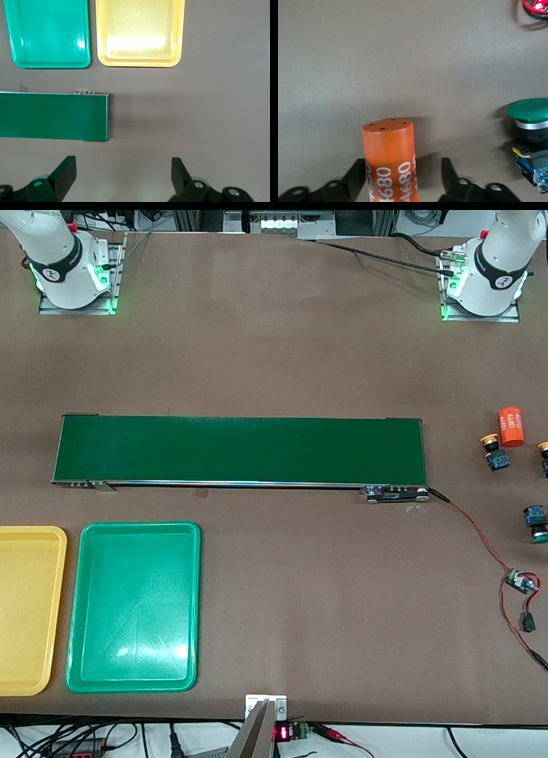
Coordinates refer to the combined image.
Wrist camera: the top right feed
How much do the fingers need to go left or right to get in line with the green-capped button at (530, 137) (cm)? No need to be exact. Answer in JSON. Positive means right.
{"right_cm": 11}
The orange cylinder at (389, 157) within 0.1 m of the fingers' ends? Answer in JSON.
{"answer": true}
